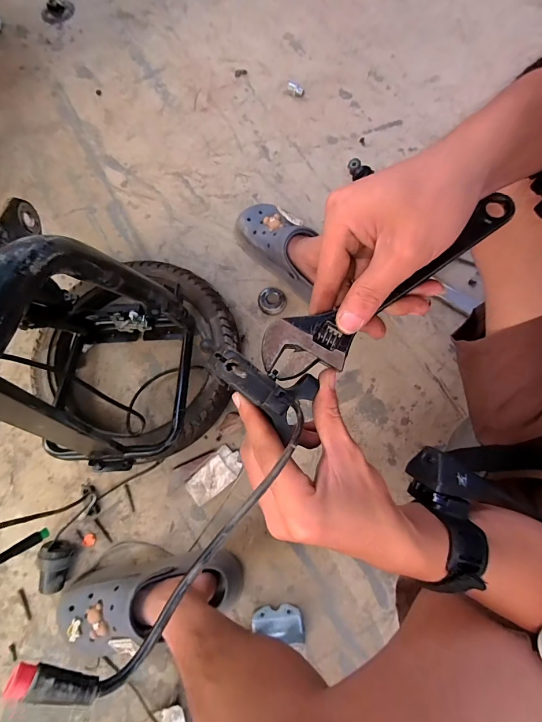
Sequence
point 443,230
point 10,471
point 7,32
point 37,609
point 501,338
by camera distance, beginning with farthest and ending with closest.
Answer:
point 7,32, point 10,471, point 37,609, point 501,338, point 443,230

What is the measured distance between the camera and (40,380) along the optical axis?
0.612 metres

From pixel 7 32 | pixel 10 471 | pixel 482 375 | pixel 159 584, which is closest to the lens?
pixel 482 375

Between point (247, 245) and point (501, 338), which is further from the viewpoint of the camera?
point (247, 245)

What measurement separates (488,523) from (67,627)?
57.3cm

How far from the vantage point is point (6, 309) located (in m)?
0.208

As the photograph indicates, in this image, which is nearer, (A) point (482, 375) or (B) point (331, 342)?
(B) point (331, 342)

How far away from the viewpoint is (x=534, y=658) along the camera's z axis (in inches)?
10.67

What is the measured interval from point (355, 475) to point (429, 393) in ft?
1.536

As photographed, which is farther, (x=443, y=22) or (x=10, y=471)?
(x=443, y=22)

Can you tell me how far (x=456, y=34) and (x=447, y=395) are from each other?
0.946 meters

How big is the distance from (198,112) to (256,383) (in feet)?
2.896

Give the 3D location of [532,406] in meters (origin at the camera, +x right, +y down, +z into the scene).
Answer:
(0.285, 0.049, 0.382)

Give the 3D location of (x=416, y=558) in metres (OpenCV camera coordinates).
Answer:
(0.097, 0.132, 0.235)

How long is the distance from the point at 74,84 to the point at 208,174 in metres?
0.444

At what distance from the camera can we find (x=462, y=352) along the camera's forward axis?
0.448 metres

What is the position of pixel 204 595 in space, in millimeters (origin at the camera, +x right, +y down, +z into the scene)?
(-93, 330, 493)

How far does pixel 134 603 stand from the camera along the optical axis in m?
0.488

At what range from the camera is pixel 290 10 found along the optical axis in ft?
3.037

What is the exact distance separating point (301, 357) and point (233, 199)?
0.638 m

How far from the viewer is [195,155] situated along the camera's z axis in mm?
783

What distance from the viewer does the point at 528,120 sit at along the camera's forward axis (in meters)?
0.192

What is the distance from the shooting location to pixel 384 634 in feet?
1.727
